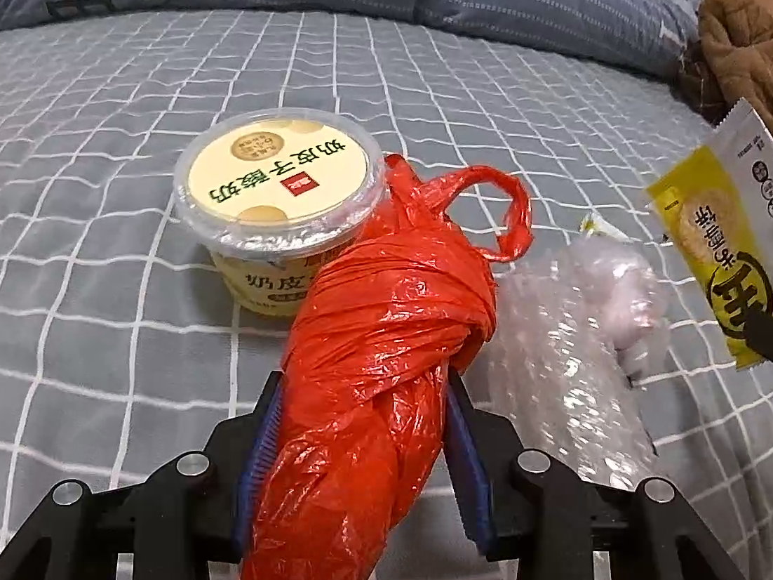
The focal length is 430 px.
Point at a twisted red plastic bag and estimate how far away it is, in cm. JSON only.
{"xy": [371, 381], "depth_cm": 9.5}
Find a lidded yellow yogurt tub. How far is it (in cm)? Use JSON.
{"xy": [280, 185], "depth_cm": 16.0}
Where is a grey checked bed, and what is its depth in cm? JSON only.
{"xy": [15, 241], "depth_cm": 19.7}
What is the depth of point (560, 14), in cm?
58.4
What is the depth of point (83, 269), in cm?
19.4
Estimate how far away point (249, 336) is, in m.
0.19
